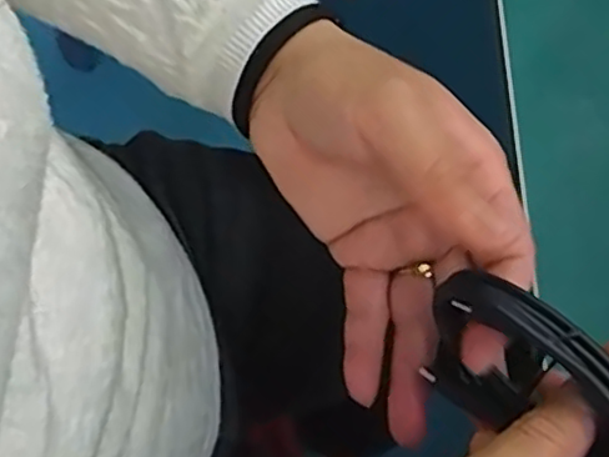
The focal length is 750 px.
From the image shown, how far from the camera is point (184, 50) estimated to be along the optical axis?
11.29 inches

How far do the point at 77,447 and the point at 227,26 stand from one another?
155 mm

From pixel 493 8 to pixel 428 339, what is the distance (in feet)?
0.54

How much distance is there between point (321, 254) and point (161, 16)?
20.7cm

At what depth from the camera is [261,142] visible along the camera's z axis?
282 mm

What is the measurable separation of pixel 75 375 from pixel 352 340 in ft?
0.31

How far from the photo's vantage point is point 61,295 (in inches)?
10.71

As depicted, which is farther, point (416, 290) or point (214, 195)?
point (214, 195)

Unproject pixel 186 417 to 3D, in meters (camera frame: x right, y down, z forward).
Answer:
(-0.053, 0.087, 0.366)

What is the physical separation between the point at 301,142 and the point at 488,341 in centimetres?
9.5

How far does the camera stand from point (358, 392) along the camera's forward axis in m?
0.27

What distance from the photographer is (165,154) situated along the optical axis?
1.621 ft

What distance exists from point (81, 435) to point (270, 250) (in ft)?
0.67

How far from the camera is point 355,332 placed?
278 mm

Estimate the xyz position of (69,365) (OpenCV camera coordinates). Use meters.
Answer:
(-0.078, 0.046, 0.270)

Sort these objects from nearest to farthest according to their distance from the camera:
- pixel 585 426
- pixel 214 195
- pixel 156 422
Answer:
1. pixel 585 426
2. pixel 156 422
3. pixel 214 195

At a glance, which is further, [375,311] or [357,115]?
[375,311]

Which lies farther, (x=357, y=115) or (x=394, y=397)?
(x=394, y=397)

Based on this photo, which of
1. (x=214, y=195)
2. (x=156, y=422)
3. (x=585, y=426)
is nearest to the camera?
(x=585, y=426)

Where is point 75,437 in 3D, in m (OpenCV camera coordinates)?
(-0.076, 0.070, 0.273)

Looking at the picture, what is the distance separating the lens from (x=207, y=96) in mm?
292

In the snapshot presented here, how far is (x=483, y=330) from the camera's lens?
0.763ft

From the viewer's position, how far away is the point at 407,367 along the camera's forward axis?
0.27m
